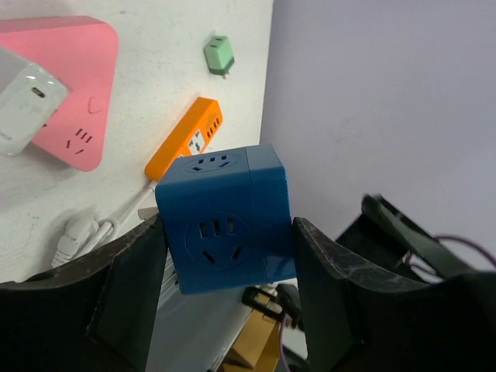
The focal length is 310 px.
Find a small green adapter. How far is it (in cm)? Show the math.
Pixel: (219, 56)
Edges: (214, 36), (224, 74)
Apparent size = sqrt((224 - 214)^2 + (74 - 36)^2) = 39 px
True size ≈ 5.8 cm
Distance from the camera = focal length * true size / apparent size = 310 * 5.8 / 39 = 46.1 cm
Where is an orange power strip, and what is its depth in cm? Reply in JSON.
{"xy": [194, 132], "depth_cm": 44.1}
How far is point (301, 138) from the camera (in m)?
0.761
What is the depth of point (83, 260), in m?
0.090
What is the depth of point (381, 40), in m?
0.610
